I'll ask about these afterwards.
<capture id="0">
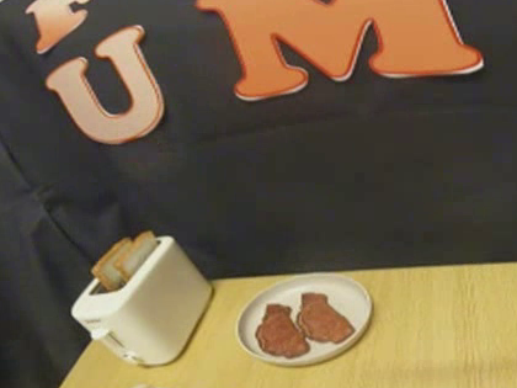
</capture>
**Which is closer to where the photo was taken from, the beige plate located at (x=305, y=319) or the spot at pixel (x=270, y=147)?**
the beige plate located at (x=305, y=319)

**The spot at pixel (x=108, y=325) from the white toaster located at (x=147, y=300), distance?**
about 6.8 cm

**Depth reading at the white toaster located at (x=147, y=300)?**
about 53.1 cm

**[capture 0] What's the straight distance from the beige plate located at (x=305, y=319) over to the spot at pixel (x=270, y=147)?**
about 29.0 cm

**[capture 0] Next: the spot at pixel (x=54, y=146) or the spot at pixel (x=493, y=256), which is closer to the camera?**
the spot at pixel (x=493, y=256)

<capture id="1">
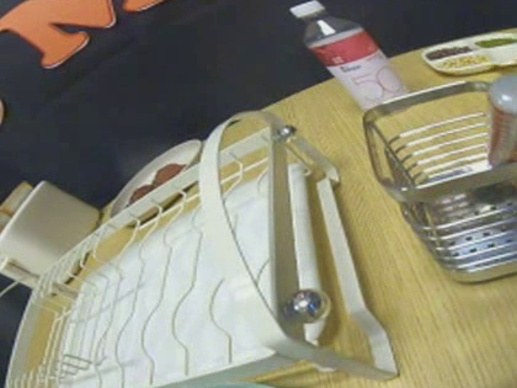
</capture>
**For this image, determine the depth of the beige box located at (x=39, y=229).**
about 60.1 cm

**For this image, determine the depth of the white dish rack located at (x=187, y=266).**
about 40.4 cm

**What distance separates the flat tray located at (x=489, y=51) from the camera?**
about 40.6 cm

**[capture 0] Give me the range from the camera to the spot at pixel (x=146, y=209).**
about 78.0 cm

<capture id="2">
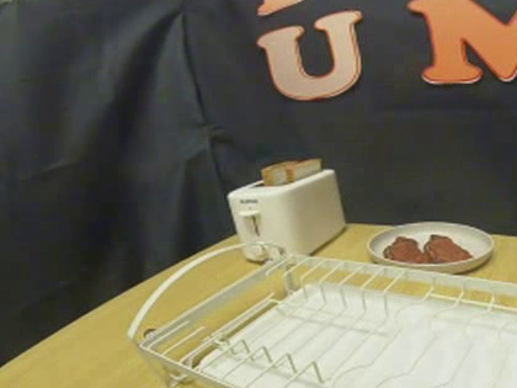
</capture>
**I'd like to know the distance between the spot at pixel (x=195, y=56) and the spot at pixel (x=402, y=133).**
about 64.0 cm

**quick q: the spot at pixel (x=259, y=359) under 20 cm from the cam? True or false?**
false

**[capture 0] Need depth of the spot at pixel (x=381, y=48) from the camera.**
about 46.5 cm

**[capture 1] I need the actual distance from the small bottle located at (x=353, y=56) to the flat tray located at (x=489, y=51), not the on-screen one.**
about 18.3 cm

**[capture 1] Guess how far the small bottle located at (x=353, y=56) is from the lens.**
about 37.3 cm

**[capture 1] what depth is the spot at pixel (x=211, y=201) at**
about 17.0 cm

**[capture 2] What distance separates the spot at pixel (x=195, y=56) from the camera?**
about 107.0 cm

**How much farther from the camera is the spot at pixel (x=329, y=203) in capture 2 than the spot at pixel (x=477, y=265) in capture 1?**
49.7 cm

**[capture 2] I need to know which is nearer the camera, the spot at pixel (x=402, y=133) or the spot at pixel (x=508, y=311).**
the spot at pixel (x=508, y=311)

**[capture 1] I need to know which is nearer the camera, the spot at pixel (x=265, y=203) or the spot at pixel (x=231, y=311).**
the spot at pixel (x=231, y=311)

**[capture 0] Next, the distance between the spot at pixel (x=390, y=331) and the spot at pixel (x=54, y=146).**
about 75.6 cm

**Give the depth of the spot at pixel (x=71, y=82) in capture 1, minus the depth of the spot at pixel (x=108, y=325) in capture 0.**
17.1 cm

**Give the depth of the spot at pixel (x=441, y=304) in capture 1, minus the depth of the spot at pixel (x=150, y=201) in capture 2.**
-87.5 cm

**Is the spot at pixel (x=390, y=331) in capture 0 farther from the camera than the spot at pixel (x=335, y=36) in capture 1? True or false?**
true

